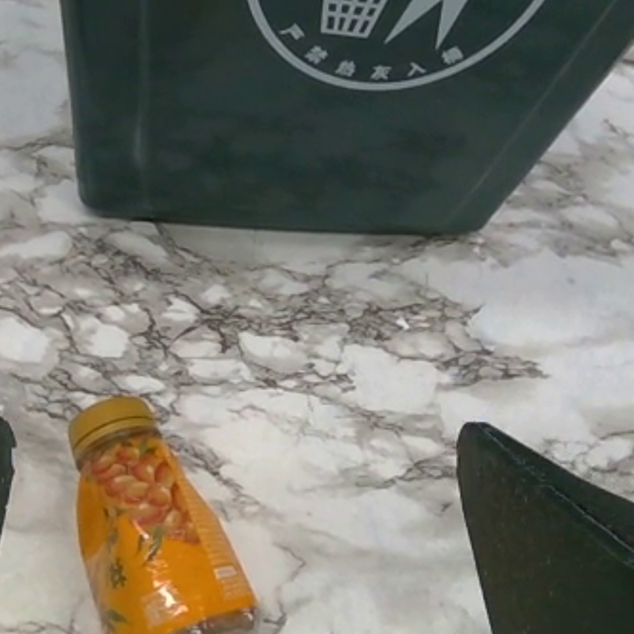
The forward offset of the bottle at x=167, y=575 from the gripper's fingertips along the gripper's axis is 1.3 inches.
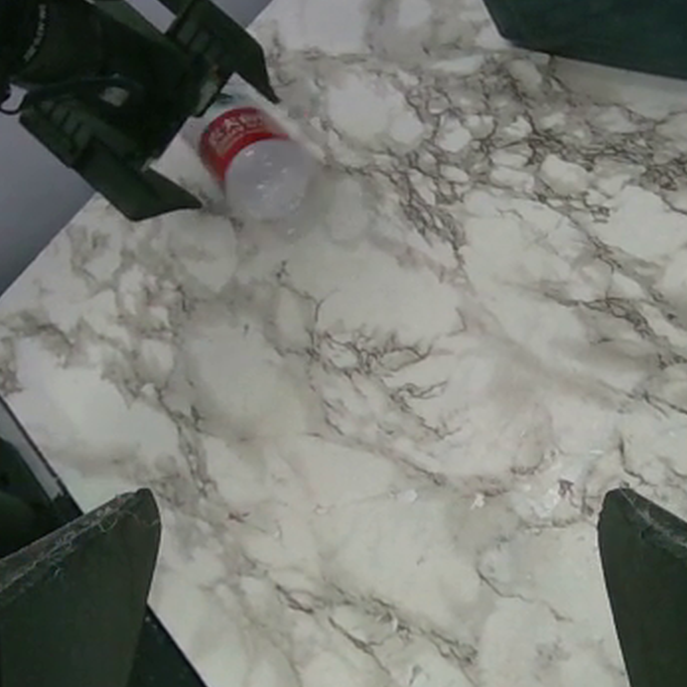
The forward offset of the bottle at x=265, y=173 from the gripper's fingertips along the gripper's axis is 14.5 inches.
